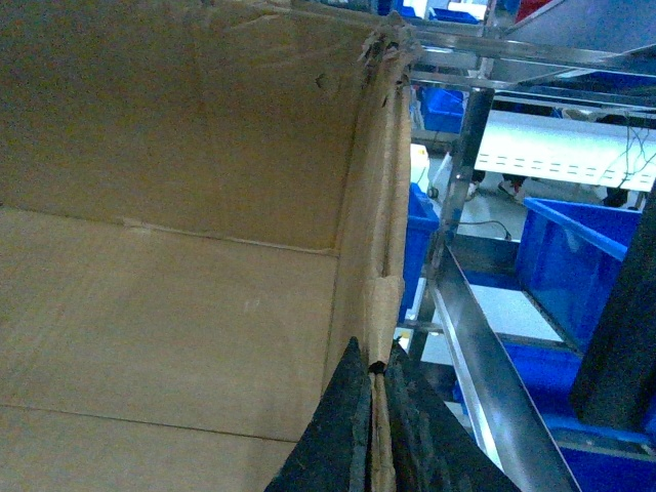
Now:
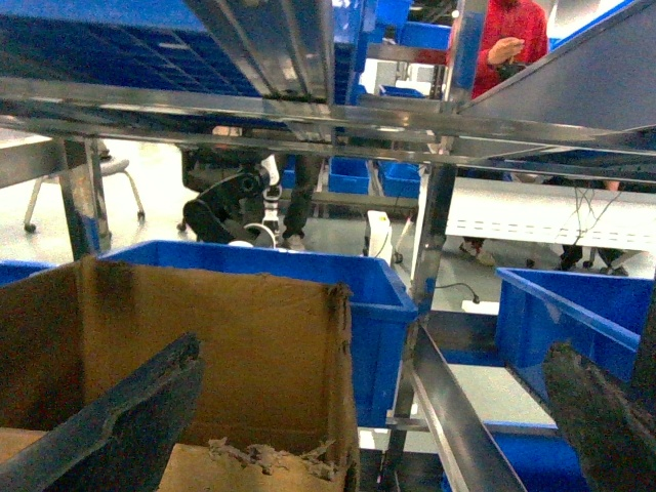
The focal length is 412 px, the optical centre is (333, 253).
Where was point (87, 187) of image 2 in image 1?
hidden
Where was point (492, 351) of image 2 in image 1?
[511, 275]
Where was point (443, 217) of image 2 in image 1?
[476, 145]
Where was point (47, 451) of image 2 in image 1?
on the gripper
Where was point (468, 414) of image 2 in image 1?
[478, 315]
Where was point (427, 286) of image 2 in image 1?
[454, 214]
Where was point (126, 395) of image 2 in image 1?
on the gripper
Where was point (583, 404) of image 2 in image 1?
on the gripper
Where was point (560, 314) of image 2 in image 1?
[575, 238]
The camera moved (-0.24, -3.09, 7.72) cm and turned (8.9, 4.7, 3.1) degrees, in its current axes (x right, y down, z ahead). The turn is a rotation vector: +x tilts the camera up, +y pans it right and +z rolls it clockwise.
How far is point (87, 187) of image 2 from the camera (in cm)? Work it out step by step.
Same point in image 1: hidden, so can't triangulate
Depth ≈ 81.9 cm
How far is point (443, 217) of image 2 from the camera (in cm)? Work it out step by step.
Same point in image 1: (476, 145)
Lens distortion: small
Without the rotation = (476, 145) rotated by (-8.9, -4.7, -3.1) degrees = (432, 207)
Disparity in x = 432 - 443 = -11 px
Pixels from centre = 432 - 333 = 99 px
Depth = (focal length * move right - pixels from centre * move ahead) / disparity = (412 * (-0.24) - 99 * 7.72) / (-11) = (-98.88 - 764.28) / (-11) = -863.16 / (-11) = 78.5 cm
